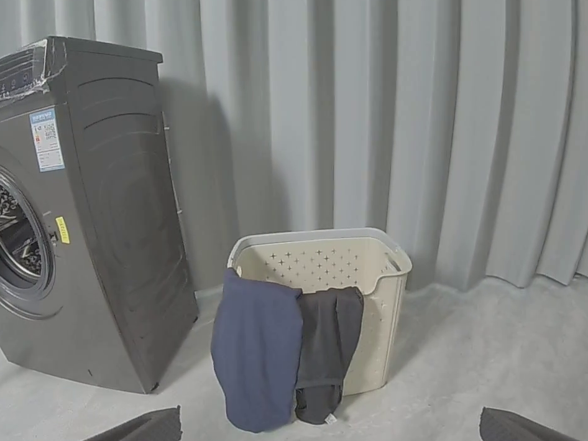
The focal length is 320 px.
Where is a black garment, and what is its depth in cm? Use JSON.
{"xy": [330, 351], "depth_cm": 61.9}
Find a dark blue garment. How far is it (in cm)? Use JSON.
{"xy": [255, 351], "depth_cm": 59.8}
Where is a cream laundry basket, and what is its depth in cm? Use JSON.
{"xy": [358, 252], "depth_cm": 86.5}
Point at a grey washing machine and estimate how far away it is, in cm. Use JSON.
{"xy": [96, 208], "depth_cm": 56.4}
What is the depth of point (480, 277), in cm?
122.4
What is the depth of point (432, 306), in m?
1.12
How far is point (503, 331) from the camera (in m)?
0.97
